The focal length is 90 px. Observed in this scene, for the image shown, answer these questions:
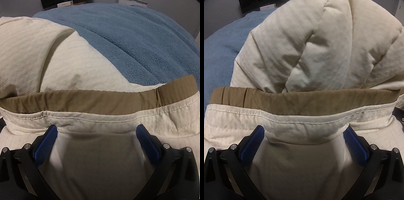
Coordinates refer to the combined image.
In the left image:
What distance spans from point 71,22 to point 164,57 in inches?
9.49

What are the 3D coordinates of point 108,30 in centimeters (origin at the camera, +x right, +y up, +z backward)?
(1.8, 14.4, -15.6)

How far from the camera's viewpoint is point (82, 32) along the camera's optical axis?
16.0 centimetres

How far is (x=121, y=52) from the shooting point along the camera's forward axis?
0.133 metres

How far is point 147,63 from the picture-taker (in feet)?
0.399

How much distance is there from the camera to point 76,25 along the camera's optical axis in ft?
0.576

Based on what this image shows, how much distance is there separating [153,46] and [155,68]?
5.6 centimetres

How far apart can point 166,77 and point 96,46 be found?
0.121 metres

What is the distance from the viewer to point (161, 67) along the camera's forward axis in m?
0.117

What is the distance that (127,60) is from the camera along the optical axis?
0.420ft

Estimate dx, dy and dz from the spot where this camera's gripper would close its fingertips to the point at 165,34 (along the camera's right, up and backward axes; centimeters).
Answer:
(16.5, 20.1, -1.9)

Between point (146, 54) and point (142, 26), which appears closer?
point (146, 54)

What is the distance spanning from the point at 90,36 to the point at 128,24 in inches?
4.09

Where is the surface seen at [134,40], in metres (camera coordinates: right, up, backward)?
(0.063, 0.109, -0.140)

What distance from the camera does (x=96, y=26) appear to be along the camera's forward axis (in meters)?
0.167

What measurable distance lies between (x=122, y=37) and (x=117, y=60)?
0.196ft

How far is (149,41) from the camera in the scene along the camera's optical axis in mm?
139

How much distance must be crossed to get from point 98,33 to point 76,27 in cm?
7.0

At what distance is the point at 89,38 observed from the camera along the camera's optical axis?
150mm

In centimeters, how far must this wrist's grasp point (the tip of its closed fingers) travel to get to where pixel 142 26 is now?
24.7

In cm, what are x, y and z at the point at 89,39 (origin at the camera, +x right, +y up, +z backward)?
(-1.9, 11.2, -14.9)
